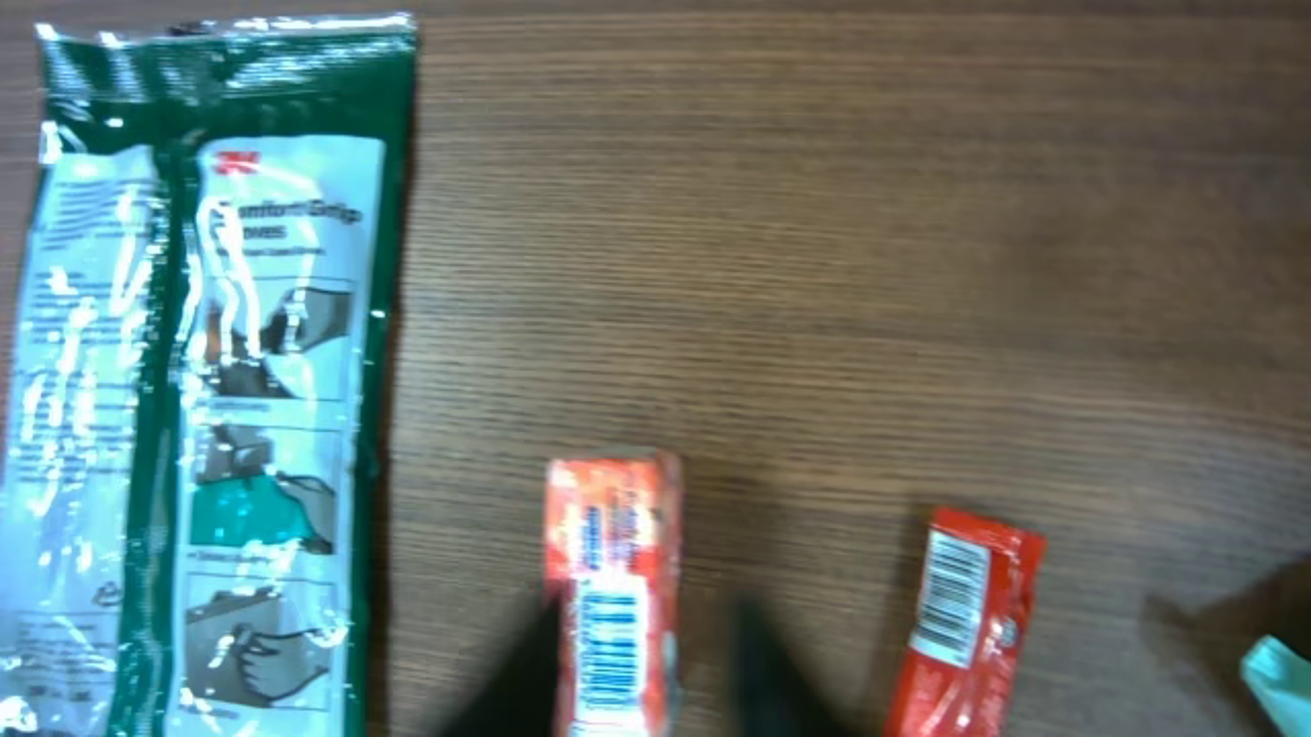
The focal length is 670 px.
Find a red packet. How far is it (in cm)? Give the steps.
Pixel: (986, 553)
Edges: (918, 622), (1018, 644)
Apparent span = √((1018 - 918)² + (644 - 622)²) = 102 px
True span ≈ 2.7 cm
Depth = focal length × true span / apparent span = 670 × 2.7 / 102 = 17.7 cm
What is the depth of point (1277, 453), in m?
0.18
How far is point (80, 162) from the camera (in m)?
0.23
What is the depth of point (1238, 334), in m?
0.18
